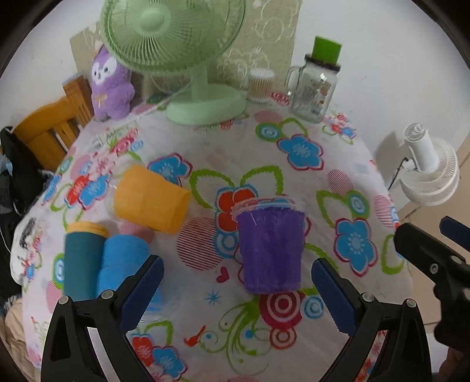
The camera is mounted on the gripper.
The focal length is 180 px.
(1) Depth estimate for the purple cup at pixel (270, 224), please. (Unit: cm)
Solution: ~14.6 centimetres
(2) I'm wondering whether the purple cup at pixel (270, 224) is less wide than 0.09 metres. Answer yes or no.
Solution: Yes
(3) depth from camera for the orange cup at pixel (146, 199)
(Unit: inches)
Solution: ~6.5 inches
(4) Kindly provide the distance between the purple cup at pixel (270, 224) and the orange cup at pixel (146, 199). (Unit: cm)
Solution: ~12.2 centimetres
